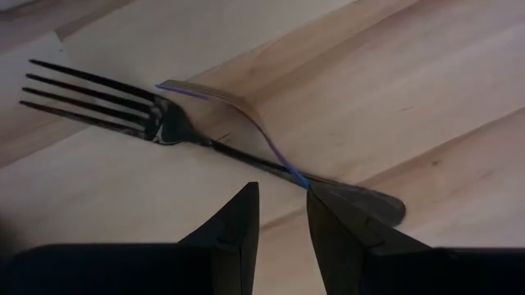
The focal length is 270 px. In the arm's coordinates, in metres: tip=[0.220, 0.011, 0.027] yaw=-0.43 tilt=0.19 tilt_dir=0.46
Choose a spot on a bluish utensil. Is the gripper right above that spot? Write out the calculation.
Bluish utensil: pixel (249, 111)
Going straight down, the gripper lands at: (272, 168)
Offset right in the picture ≈ -0.012 m
Offset up in the picture ≈ 0.032 m
Picture right, in the arm's axes = (cos(yaw), sin(yaw)) = (cos(-0.43), sin(-0.43)) = (0.909, -0.417)
Picture up, in the arm's axes = (-sin(yaw), cos(yaw)) = (0.417, 0.909)
Move = offset right × picture right + offset up × picture up = -0.012 × (0.909, -0.417) + 0.032 × (0.417, 0.909) = (0.002, 0.034) m
New position = tip + move = (0.220, 0.011) + (0.002, 0.034) = (0.222, 0.045) m
Length of the move = √(0.002² + 0.034²) = 0.034 m
Lined up (within 0.02 m)? 0.034 ≥ 0.02, so no
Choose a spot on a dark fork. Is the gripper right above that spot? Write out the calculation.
Dark fork: pixel (147, 123)
Going straight down, the gripper lands at: (272, 168)
Offset right in the picture ≈ -0.066 m
Offset up in the picture ≈ 0.027 m
Picture right, in the arm's axes = (cos(yaw), sin(yaw)) = (cos(-0.43), sin(-0.43)) = (0.909, -0.417)
Picture up, in the arm's axes = (-sin(yaw), cos(yaw)) = (0.417, 0.909)
Move = offset right × picture right + offset up × picture up = -0.066 × (0.909, -0.417) + 0.027 × (0.417, 0.909) = (-0.049, 0.052) m
New position = tip + move = (0.220, 0.011) + (-0.049, 0.052) = (0.171, 0.063) m
Length of the move = √((-0.049)² + 0.052²) = 0.071 m
Lined up (within 0.02 m)? 0.071 ≥ 0.02, so no
